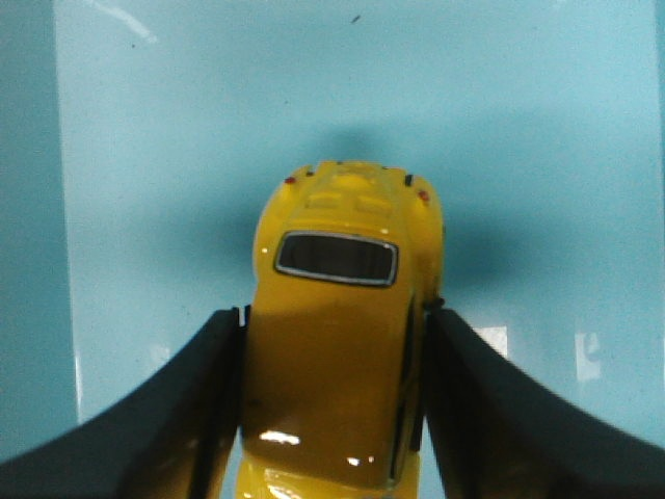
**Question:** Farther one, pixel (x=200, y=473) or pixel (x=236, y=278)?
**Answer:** pixel (x=236, y=278)

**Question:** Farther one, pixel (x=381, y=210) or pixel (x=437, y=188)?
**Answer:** pixel (x=437, y=188)

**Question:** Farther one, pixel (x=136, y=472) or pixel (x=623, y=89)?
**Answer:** pixel (x=623, y=89)

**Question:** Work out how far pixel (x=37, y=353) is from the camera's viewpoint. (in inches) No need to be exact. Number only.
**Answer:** 7

